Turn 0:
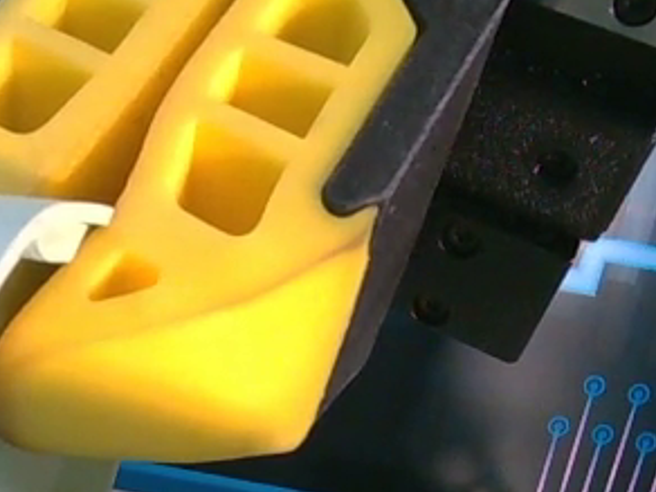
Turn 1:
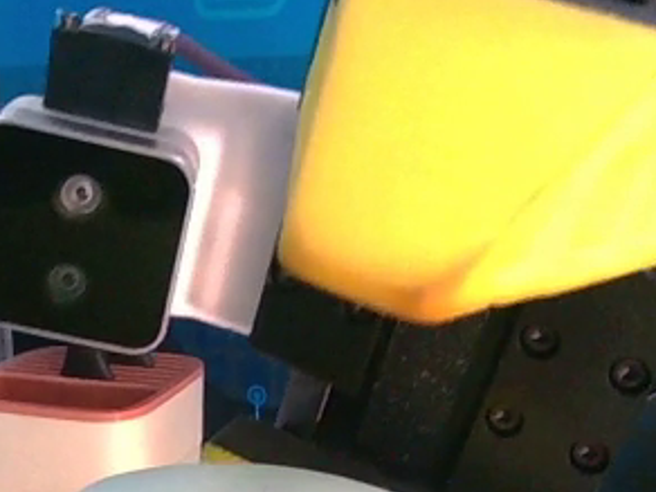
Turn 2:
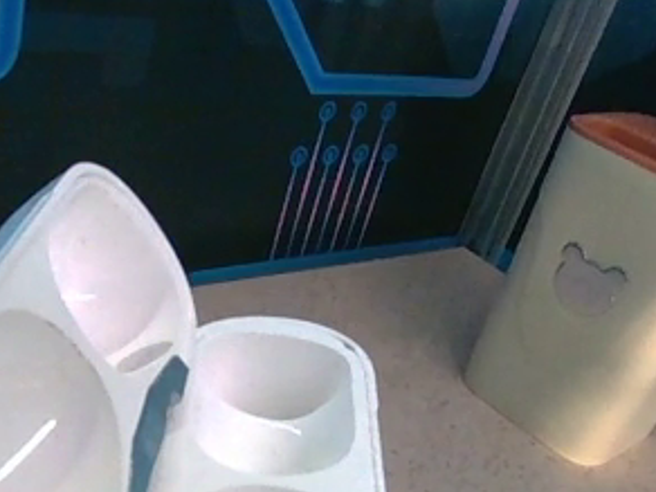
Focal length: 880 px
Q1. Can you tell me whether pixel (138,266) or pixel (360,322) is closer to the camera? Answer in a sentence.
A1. Of the two, pixel (138,266) and pixel (360,322), the one nearest the camera is pixel (138,266).

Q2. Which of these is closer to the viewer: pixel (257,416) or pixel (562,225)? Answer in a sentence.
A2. Between pixel (257,416) and pixel (562,225), the one that comes first in depth is pixel (257,416).

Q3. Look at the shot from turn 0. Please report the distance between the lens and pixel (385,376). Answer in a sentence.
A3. The range from the camera to pixel (385,376) is 70.8 cm.

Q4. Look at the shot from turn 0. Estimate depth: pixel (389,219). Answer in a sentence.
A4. Looking through the camera, pixel (389,219) is about 8.9 cm away.

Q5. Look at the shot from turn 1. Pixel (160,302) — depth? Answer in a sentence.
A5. Pixel (160,302) is at a depth of 16.6 cm.

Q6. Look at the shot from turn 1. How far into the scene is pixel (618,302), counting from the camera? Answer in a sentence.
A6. Along the camera's viewing axis, pixel (618,302) is 14.4 cm out.

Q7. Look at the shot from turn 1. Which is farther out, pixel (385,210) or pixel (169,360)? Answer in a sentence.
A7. Between pixel (385,210) and pixel (169,360), the greater distance from the camera belongs to pixel (169,360).

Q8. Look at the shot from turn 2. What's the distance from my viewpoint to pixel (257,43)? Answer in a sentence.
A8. Pixel (257,43) is at a depth of 65.4 cm.

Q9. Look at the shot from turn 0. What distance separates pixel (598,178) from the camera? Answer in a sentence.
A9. Pixel (598,178) appears at a camera distance of 13.5 cm.

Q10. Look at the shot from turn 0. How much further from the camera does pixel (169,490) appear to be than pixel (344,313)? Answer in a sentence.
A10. The distance from the camera to pixel (169,490) minus the distance to pixel (344,313) comes out to 58.4 cm.

